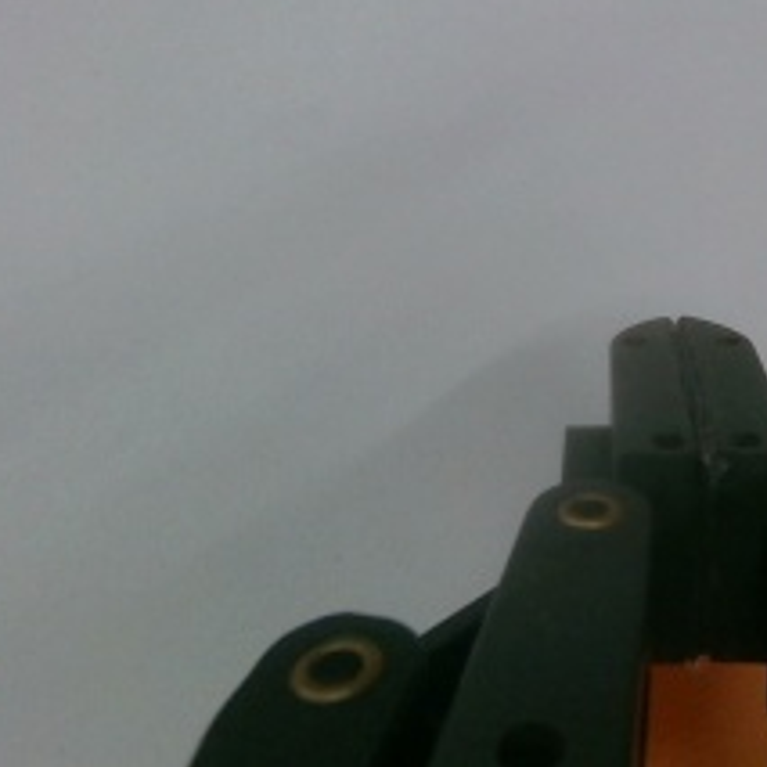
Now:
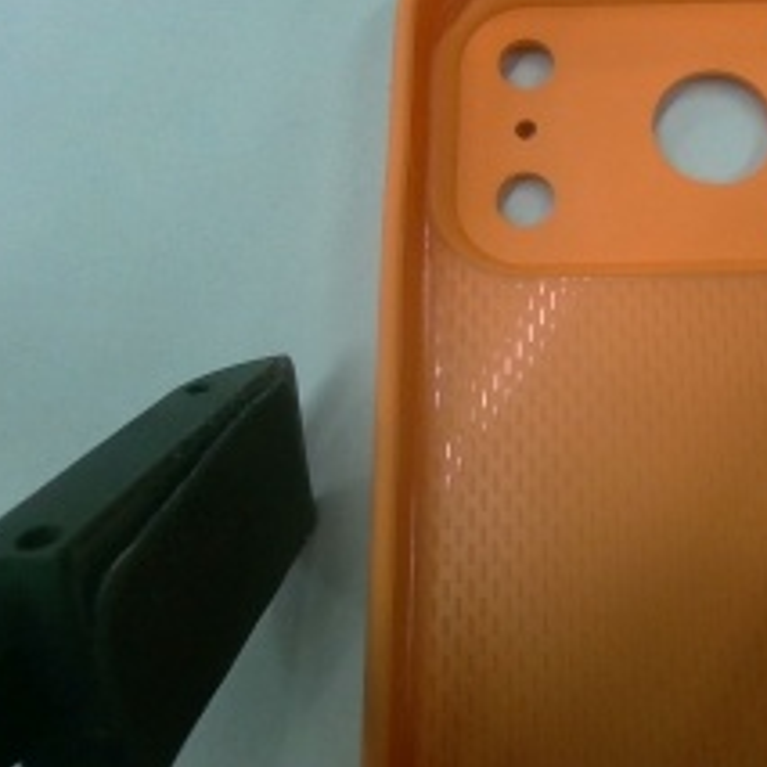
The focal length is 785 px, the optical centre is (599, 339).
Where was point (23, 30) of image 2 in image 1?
[753, 209]
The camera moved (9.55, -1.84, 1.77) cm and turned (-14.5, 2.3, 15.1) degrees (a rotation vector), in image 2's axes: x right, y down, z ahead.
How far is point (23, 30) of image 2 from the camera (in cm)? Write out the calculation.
Same point in image 1: (753, 209)
Lens distortion: small
With the camera's turn undone = (753, 209) rotated by (14.5, -2.3, -15.1) degrees = (663, -41)
Shift in x = 663 - 23 = 640 px
Pixels from centre = 663 - 599 = 64 px
Depth = (focal length * move right - pixels from centre * move ahead) / shift = (785 * 9.55 - 64 * 1.77) / 640 = (7496.75 - 113.28) / 640 = 7383.47 / 640 = 11.5 cm
